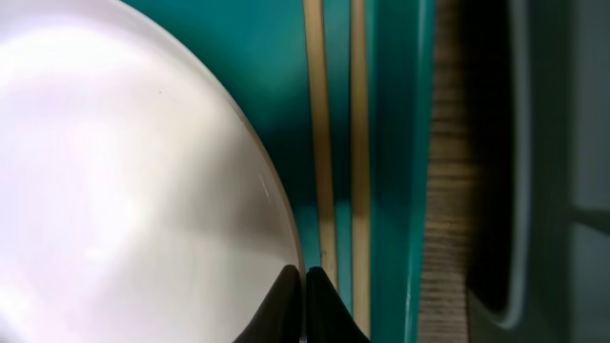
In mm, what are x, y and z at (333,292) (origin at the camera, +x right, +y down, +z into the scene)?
(7, 30, 75)

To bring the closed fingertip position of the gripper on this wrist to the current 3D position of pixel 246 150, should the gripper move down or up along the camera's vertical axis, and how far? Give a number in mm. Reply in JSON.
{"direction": "up", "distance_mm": 42}

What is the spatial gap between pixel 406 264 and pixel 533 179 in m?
0.058

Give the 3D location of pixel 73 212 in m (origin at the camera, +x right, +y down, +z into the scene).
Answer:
(-0.098, 0.018, 0.132)

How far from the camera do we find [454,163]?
11.8 cm

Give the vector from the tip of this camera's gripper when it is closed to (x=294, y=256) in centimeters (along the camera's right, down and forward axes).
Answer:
(-0.3, -0.3, 2.1)

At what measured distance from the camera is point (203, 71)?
0.115 m

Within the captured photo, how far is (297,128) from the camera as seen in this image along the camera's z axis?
117 mm

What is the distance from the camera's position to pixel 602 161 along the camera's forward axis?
0.109 m

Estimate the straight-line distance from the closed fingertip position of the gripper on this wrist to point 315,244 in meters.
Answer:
0.032

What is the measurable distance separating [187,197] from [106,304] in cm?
6.6

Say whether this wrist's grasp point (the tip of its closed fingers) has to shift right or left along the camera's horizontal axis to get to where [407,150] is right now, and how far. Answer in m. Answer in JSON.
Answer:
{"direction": "right", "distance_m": 0.036}

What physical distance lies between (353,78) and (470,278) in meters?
0.095

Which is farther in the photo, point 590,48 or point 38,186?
point 38,186

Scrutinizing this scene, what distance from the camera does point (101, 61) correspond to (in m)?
0.115

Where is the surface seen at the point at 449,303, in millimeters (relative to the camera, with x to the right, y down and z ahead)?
(63, 57, 130)

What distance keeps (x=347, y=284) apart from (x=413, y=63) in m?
0.088

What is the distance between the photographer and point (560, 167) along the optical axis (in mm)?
113

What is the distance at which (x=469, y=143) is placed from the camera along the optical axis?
0.379 feet

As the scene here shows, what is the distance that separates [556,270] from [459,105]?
77 mm

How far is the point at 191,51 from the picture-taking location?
0.380 feet

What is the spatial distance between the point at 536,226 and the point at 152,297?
0.161 meters

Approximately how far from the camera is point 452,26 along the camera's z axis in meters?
0.107

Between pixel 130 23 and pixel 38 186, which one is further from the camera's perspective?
pixel 38 186
